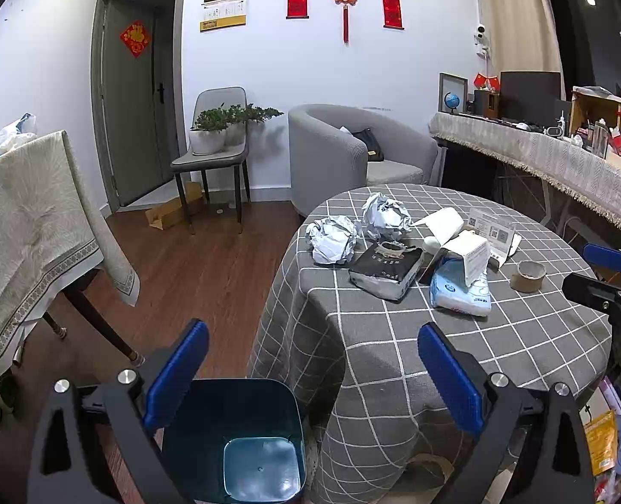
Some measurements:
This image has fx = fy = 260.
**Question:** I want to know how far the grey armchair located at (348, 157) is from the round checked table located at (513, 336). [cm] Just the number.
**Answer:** 89.1

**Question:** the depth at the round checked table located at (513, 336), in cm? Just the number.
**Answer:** 17.6

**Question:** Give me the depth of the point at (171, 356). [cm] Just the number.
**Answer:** 7.7

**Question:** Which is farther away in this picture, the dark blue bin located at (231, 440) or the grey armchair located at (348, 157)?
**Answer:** grey armchair

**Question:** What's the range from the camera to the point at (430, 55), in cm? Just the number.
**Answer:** 130.0

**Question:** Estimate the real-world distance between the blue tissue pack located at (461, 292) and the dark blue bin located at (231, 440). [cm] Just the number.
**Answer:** 62.9

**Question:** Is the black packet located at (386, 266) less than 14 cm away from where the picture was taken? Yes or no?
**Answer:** no

